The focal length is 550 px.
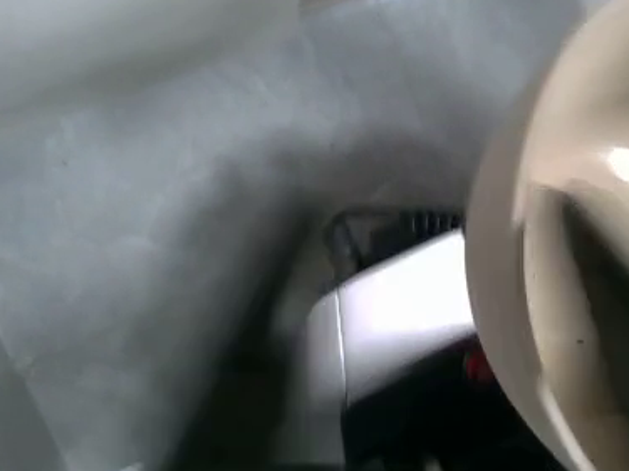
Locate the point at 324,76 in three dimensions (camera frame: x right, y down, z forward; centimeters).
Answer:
(1.4, -19.5, 67.4)

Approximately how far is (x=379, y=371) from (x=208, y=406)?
0.328 m

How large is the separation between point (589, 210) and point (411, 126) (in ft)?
1.848

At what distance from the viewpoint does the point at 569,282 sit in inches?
5.61

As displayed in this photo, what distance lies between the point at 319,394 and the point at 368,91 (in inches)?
15.16

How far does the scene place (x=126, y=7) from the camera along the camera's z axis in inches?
14.30

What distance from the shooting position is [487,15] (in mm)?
677

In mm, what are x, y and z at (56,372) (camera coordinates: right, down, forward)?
(-299, 162, 692)

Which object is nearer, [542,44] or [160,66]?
[160,66]

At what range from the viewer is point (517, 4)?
67.8 centimetres

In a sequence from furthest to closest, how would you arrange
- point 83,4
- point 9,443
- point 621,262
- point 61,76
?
1. point 9,443
2. point 61,76
3. point 83,4
4. point 621,262

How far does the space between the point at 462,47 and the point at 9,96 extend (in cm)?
49.7

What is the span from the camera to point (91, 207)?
2.205 feet

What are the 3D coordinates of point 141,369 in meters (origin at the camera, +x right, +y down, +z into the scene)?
(-0.206, 0.163, 0.701)

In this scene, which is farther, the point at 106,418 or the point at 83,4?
the point at 106,418

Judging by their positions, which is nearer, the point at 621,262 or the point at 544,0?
the point at 621,262

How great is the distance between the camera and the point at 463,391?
477 mm

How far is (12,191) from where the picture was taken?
26.17 inches

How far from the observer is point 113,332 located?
69.2 cm

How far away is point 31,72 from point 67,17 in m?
0.089

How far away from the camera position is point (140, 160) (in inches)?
26.38

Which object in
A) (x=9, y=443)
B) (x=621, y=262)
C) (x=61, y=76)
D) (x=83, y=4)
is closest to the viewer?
(x=621, y=262)

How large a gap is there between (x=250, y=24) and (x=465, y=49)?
31.9 cm
